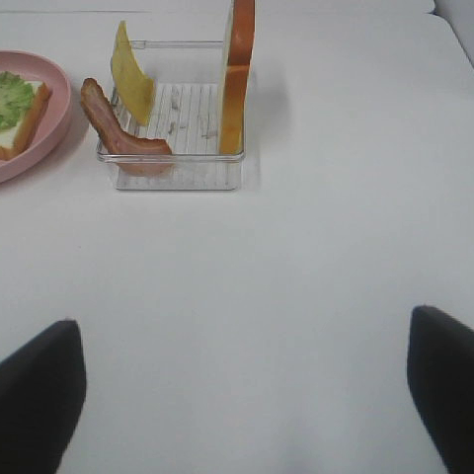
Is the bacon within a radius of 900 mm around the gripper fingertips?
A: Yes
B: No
A: Yes
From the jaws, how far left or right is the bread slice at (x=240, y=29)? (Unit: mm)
right by 8 mm
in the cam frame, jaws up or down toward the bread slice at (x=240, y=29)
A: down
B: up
B: up
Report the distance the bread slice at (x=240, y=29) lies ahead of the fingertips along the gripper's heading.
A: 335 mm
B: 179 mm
A: 335 mm
